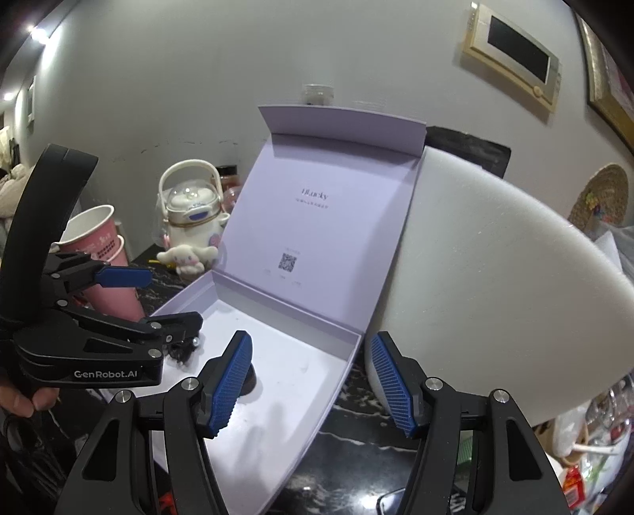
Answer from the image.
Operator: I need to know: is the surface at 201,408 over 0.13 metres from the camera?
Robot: no
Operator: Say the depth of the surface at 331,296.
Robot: around 0.265 metres
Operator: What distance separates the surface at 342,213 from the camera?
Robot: around 0.274 metres
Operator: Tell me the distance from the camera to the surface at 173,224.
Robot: around 0.298 metres
